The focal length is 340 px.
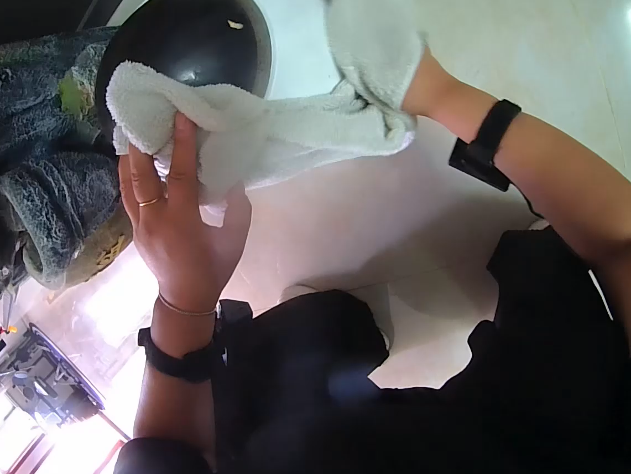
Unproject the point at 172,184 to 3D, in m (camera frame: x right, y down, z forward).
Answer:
(-0.097, -0.036, 0.216)

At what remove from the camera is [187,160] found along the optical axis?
212 millimetres

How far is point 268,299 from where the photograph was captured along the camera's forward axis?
784mm

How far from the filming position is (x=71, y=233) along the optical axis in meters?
0.329

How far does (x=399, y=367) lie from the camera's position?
776 millimetres

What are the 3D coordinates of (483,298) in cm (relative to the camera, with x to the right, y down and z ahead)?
(32.2, 11.3, 58.7)

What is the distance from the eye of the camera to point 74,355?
3184 mm

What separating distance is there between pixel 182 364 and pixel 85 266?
0.347 metres

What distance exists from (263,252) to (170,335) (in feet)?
1.688

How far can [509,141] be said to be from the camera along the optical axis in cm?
23.0

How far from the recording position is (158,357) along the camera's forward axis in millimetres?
267

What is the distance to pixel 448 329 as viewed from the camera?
26.53 inches

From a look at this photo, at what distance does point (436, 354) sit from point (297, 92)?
0.669 meters

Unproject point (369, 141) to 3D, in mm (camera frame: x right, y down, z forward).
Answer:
(47, -82, 285)

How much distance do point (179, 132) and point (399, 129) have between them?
0.694ft

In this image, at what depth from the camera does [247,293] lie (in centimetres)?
80.5
